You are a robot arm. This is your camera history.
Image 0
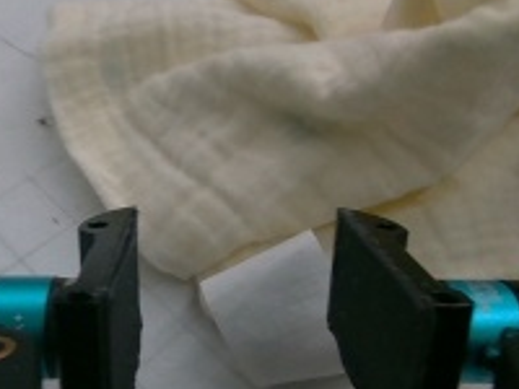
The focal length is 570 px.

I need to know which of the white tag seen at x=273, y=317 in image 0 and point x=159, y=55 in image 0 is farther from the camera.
Point x=159, y=55 in image 0.
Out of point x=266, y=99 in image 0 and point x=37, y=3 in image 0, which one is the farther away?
Point x=37, y=3 in image 0.
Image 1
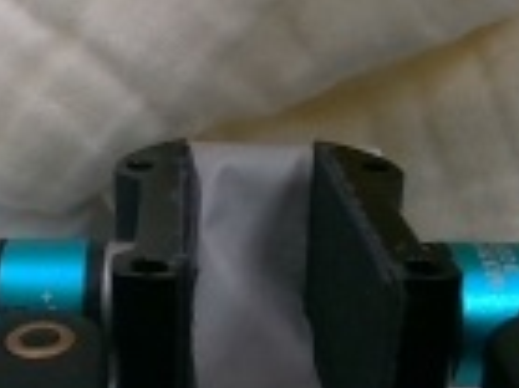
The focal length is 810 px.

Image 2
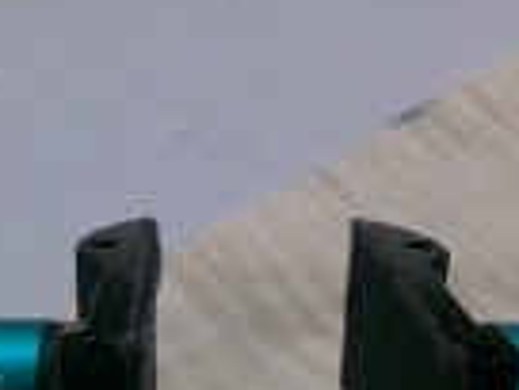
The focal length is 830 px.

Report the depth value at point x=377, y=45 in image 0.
About 123 millimetres.
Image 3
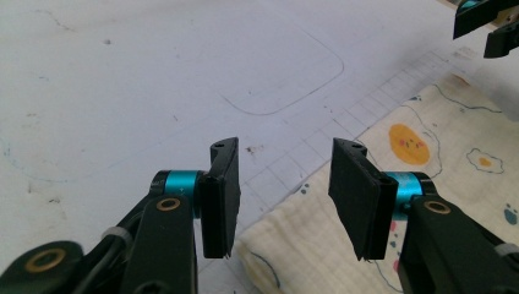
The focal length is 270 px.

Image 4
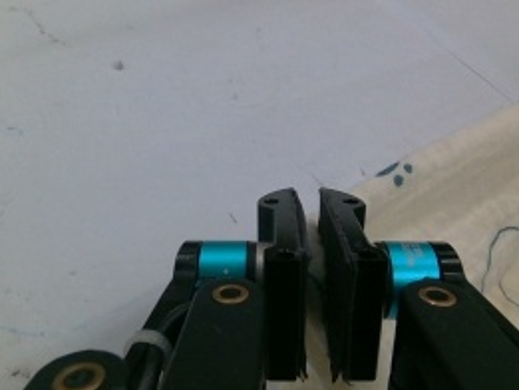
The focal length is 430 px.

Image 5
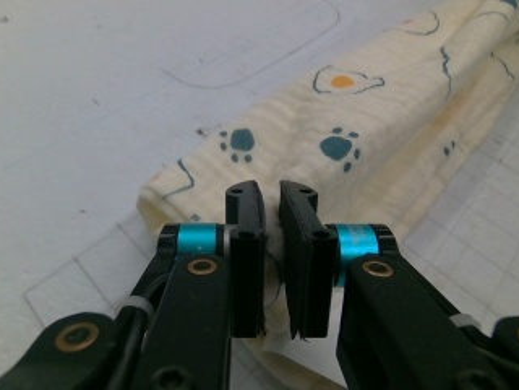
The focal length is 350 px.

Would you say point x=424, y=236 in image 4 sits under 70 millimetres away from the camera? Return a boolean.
False
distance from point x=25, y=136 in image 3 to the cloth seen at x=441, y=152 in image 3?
About 290 millimetres.
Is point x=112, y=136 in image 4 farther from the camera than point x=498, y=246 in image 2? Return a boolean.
False
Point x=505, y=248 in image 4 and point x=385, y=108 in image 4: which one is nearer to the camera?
Point x=505, y=248 in image 4.
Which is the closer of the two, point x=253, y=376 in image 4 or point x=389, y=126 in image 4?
Point x=253, y=376 in image 4.
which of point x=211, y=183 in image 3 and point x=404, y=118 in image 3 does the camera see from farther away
Point x=404, y=118 in image 3.
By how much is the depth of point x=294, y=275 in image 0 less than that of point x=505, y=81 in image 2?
127 millimetres.
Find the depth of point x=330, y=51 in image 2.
About 250 millimetres.
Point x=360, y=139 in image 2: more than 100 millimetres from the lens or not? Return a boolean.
True
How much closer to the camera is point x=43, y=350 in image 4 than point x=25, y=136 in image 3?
30 millimetres.
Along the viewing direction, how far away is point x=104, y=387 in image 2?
About 72 millimetres.
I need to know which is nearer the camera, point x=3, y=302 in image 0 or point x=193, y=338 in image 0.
Point x=3, y=302 in image 0.
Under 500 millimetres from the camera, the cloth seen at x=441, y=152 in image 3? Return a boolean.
True
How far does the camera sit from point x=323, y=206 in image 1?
About 90 millimetres.
